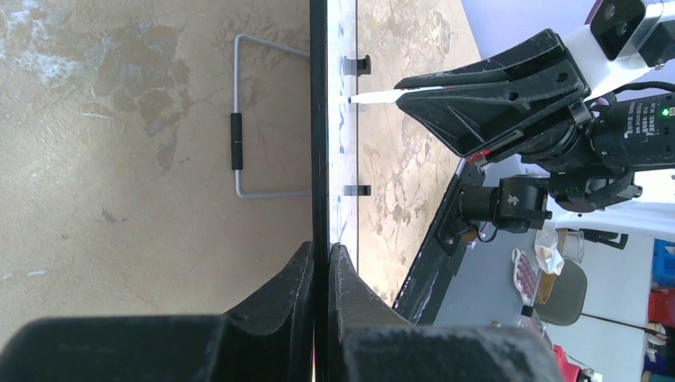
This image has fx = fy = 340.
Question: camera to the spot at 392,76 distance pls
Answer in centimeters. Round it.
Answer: 48 cm from the camera.

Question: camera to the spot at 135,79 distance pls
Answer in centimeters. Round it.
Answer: 26 cm from the camera.

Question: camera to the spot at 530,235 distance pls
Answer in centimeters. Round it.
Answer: 90 cm from the camera.

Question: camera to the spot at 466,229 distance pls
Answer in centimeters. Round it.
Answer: 61 cm from the camera.

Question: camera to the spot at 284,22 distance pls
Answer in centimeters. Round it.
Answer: 35 cm from the camera.

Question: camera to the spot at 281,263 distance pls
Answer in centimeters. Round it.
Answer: 36 cm from the camera.

